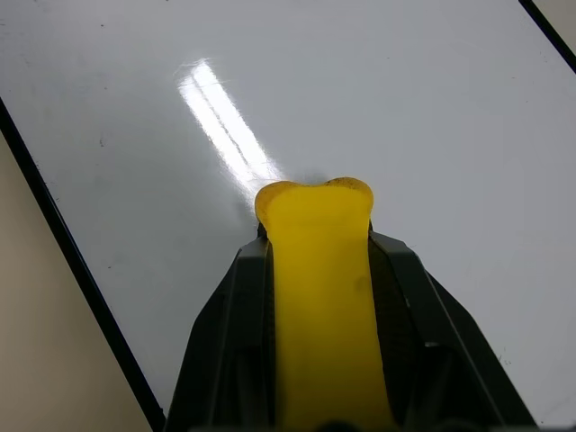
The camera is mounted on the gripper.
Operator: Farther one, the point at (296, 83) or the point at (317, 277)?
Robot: The point at (296, 83), it's more distant.
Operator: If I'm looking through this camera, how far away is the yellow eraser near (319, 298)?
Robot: It's roughly 8.4 cm from the lens.
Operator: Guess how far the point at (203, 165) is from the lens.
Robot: It's about 10.9 cm away.
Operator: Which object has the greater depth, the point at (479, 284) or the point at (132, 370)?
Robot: The point at (479, 284) is further.
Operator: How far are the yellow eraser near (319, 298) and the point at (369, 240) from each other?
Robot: approx 2.0 cm
